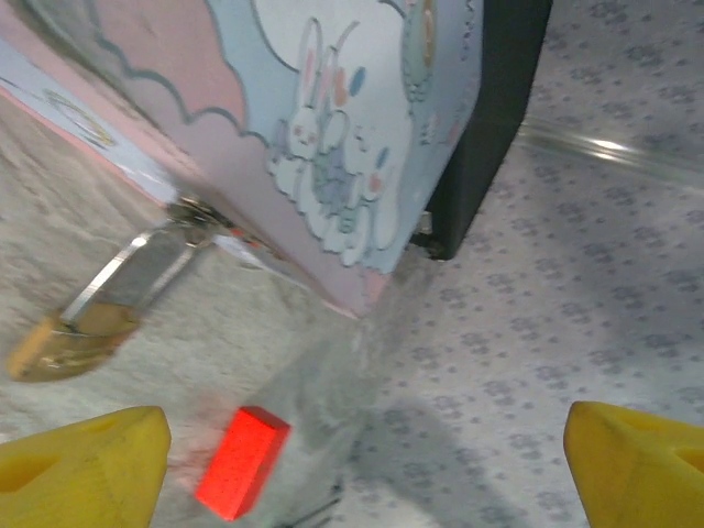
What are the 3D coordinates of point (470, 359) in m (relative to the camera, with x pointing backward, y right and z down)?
(-0.725, 0.190, 0.159)

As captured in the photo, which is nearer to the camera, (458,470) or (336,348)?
(336,348)

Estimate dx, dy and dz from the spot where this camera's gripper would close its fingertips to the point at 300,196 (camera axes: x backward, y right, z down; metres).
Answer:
(-0.011, -0.015, -0.051)

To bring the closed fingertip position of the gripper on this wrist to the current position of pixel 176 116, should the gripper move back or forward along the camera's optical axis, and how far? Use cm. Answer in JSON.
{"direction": "back", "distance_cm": 2.9}

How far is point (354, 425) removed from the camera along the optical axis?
1.904 feet

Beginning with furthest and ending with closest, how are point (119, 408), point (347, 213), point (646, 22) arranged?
point (646, 22)
point (119, 408)
point (347, 213)

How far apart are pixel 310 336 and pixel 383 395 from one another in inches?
17.21

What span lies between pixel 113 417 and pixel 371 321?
393 millimetres

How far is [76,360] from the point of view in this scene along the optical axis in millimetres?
133

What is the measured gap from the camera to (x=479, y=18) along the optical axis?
6.61 inches

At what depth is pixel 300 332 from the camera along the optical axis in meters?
0.318

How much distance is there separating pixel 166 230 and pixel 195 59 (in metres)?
0.068

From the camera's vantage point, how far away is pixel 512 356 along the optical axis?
2.340 feet

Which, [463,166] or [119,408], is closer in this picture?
[119,408]

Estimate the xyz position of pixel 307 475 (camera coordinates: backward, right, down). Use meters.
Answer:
(-0.474, -0.055, 0.233)

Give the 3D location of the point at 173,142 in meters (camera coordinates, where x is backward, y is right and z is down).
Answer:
(-0.065, -0.028, -0.019)

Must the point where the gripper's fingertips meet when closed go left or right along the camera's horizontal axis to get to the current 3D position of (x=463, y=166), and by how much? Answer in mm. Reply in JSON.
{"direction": "right", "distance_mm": 66}

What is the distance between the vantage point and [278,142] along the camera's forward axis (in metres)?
0.089

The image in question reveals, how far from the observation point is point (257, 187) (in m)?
0.088

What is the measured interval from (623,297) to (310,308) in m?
0.615

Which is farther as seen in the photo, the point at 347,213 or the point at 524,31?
the point at 524,31

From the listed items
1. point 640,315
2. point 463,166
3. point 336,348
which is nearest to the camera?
point 463,166

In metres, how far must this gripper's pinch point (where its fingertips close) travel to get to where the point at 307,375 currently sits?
0.278

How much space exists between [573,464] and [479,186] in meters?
0.286

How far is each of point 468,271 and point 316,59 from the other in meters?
0.722

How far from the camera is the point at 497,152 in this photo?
37.5cm

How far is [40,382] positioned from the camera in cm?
14.4
